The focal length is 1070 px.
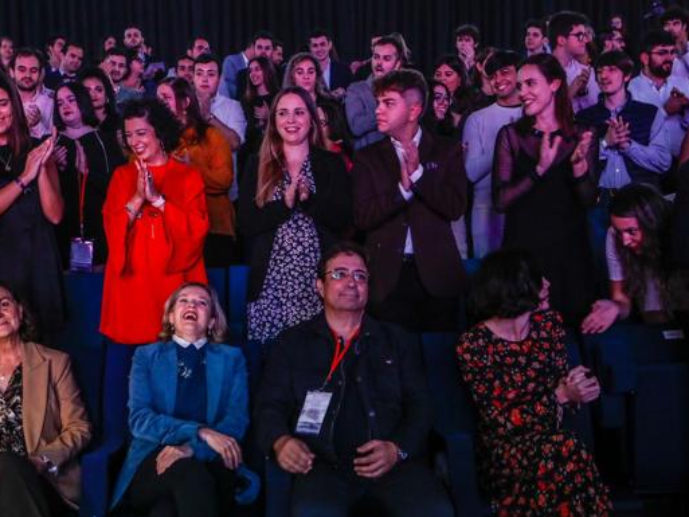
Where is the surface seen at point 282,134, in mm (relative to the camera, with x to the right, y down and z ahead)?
(-228, -455, 3956)

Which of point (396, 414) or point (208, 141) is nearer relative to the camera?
point (396, 414)

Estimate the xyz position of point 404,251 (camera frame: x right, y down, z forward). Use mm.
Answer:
(218, -24, 3877)

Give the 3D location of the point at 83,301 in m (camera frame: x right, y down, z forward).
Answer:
(-1.03, 0.17, 4.21)

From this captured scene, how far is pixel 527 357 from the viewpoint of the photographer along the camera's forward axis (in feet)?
11.5

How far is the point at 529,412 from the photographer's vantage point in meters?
3.46

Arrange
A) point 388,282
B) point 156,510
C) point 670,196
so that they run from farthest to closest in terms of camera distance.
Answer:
point 670,196 > point 388,282 > point 156,510

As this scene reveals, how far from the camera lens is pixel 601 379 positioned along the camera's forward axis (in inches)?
149

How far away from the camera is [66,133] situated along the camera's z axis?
17.4 feet

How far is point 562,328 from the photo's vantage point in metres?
3.59

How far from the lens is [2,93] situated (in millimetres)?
3895

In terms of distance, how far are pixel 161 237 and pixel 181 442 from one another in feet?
2.84

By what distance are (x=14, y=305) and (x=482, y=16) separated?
313 inches

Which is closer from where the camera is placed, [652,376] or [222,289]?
[652,376]

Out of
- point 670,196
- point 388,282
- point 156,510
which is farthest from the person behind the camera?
point 670,196

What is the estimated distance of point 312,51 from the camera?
7.36 metres

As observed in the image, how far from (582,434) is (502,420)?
0.33 m

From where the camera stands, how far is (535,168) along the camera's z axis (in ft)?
13.1

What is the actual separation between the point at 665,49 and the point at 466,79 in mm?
1140

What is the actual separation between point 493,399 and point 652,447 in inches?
24.8

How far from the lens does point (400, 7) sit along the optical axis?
10612mm

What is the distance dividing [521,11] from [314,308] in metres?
7.41

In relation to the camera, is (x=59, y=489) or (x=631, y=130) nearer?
(x=59, y=489)
